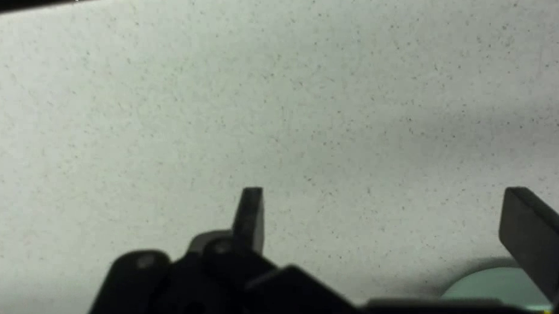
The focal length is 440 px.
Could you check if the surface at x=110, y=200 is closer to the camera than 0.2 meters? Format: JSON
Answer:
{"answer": false}
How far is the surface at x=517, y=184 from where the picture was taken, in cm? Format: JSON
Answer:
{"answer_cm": 34.3}
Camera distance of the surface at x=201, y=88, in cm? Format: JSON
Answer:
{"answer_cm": 33.5}
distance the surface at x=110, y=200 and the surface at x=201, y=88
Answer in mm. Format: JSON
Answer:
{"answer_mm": 141}
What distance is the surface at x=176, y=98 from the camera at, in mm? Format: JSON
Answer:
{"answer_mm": 342}
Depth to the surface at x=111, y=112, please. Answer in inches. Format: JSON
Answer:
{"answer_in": 13.9}
